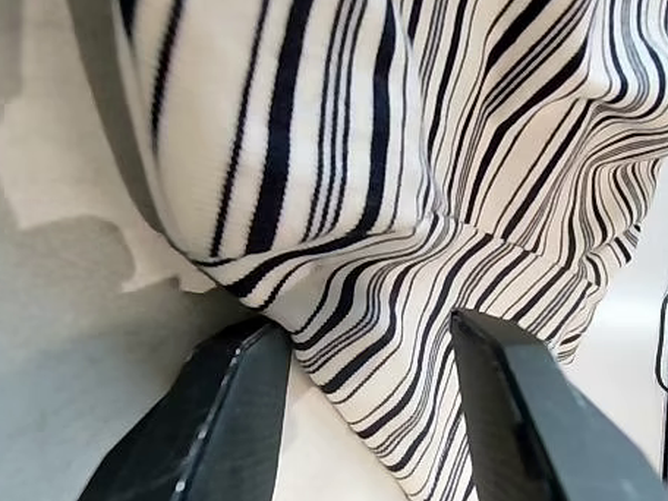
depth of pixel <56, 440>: 7.3 centimetres.
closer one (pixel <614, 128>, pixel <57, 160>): Pixel <57, 160>.
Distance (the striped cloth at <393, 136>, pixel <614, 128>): 10.3 centimetres.
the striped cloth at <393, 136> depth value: 7.7 centimetres.
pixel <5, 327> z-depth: 6.9 centimetres.
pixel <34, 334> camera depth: 7.2 centimetres.
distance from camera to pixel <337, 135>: 7.2 centimetres.
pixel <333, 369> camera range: 10.2 centimetres.
